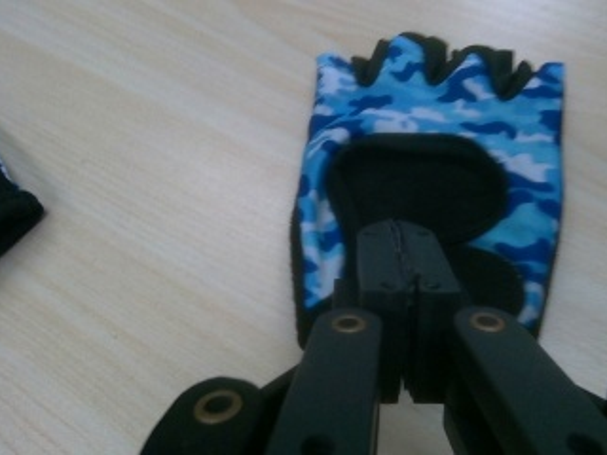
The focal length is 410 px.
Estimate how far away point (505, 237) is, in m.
0.125
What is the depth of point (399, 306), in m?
0.078
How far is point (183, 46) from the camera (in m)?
0.177
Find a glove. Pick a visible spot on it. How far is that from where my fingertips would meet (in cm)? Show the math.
Where the fingertips would meet: pixel (386, 251), depth ~ 11.2 cm
Glove: pixel (433, 148), depth ~ 14.5 cm
Forward = object depth - fingertip depth = 14.5 - 11.2 = 3.3 cm
Right of the fingertips ~ 1.9 cm
Down from the fingertips ~ -3.4 cm
Total distance = sqrt(forward**2 + right**2 + down**2) = sqrt(3.3**2 + 1.9**2 + (-3.4)**2) = 5.1 cm
